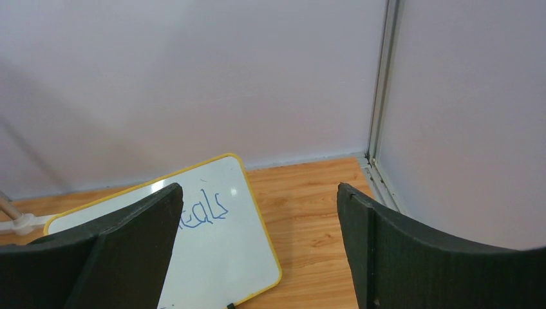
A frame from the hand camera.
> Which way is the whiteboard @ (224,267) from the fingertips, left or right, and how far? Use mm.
81 millimetres to the left
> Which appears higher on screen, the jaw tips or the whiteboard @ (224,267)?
the jaw tips
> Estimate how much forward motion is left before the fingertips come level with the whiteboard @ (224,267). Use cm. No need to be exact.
approximately 9 centimetres
